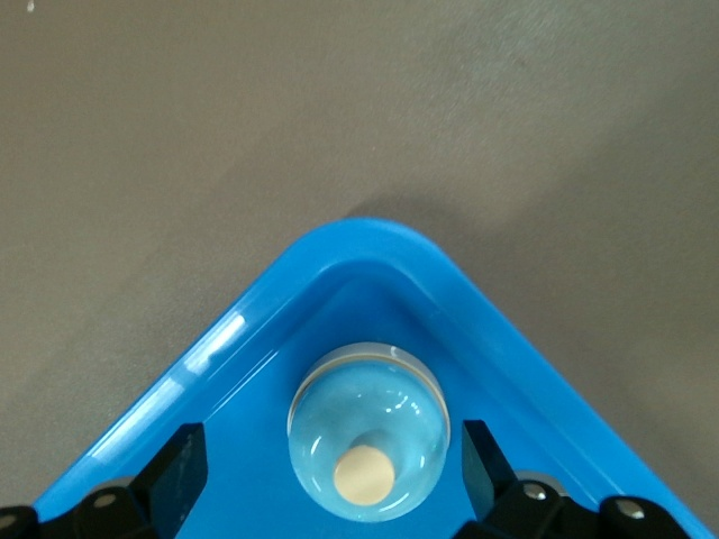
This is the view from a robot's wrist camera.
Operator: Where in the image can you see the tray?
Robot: <242, 326>
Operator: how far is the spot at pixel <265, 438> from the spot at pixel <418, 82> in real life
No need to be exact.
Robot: roughly 16 centimeters
